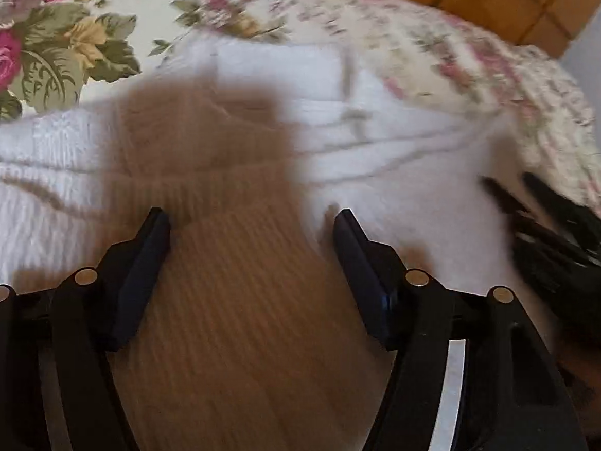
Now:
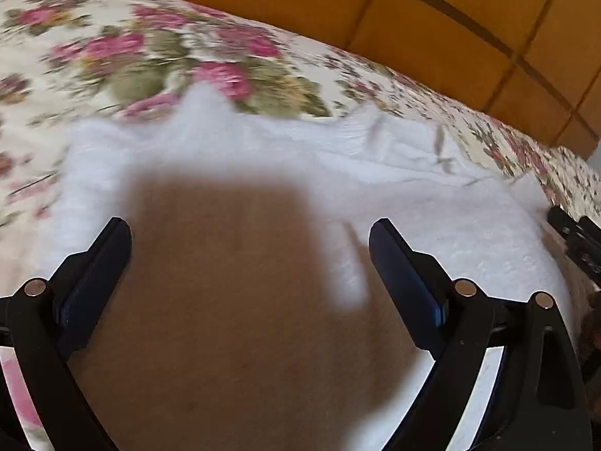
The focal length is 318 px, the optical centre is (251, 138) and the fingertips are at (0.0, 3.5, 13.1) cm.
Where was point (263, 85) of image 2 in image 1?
[41, 49]
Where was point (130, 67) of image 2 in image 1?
out of view
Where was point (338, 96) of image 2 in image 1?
[167, 29]
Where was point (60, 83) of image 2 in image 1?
out of view
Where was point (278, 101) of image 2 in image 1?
[52, 73]
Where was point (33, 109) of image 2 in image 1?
out of view
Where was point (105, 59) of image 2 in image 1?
out of view
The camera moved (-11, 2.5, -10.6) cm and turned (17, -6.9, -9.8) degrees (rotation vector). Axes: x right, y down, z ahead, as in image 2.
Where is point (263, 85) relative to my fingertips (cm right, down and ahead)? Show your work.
Match in image 1: (41, 49)
Lens distortion: too large to triangulate
Estimated depth ≈ 28.3 cm
Right of the camera = (x - centre x) × depth / focal length = (263 - 251) × 28.3 / 318 = 1.1 cm
Down from the camera = (y - centre y) × depth / focal length = (85 - 138) × 28.3 / 318 = -4.7 cm
From the fingertips = (right, down, depth) - fingertips = (1.1, -4.7, 28.3) - (0.0, 3.5, 13.1) = (1.1, -8.2, 15.2) cm
Between the fingers? no
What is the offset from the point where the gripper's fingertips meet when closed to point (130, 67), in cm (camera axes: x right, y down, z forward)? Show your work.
Match in image 1: out of view, so can't triangulate
Estimated depth ≈ 24.8 cm
Right of the camera ≈ -10.1 cm
Down from the camera ≈ -6.0 cm
From the fingertips = (right, down, depth) - fingertips = (-10.1, -6.0, 24.8) - (0.0, 3.5, 13.1) = (-10.1, -9.5, 11.7) cm
Between the fingers? no
